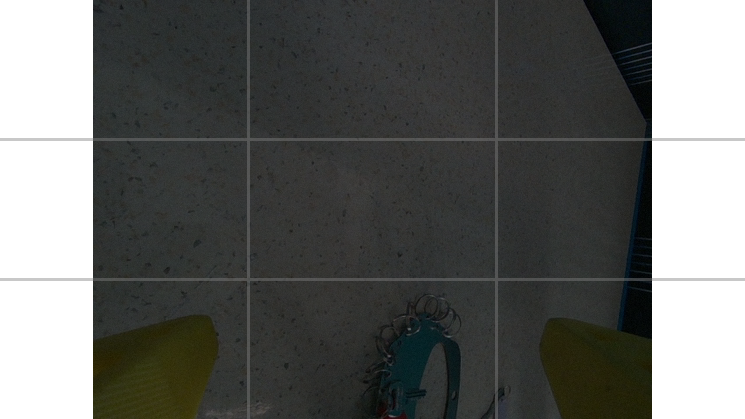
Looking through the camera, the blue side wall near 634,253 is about 740 mm away.
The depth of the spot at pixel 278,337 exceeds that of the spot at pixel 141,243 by 48 mm.
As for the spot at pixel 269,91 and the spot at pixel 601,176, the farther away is the spot at pixel 601,176.
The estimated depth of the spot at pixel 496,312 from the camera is 374 mm.
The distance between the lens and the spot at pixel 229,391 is 192 mm.
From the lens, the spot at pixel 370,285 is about 255 mm away.
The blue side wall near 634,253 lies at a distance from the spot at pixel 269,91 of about 853 mm.
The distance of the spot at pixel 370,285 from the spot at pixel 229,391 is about 112 mm.
